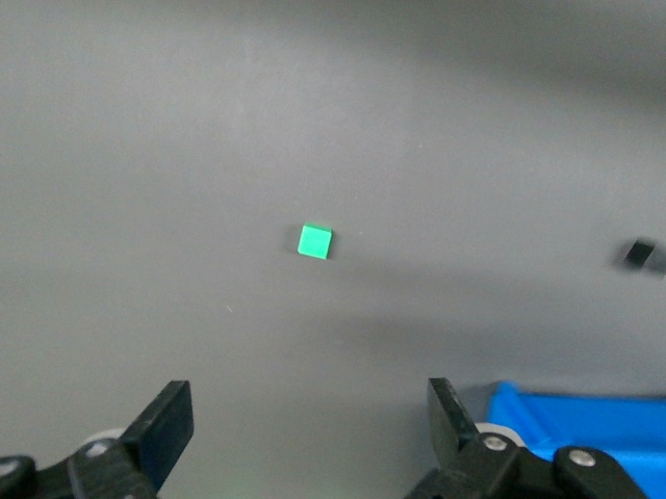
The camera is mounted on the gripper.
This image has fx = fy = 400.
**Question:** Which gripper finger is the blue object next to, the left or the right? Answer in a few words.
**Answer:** The right gripper finger

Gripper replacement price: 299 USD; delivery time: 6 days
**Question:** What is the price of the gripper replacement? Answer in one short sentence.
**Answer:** The gripper replacement costs 299 USD.

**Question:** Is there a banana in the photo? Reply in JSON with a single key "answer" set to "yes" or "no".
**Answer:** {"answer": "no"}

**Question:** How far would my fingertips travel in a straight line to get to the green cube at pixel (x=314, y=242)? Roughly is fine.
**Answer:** approx. 375 mm

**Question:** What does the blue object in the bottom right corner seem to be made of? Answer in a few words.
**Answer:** Smooth, shiny plastic

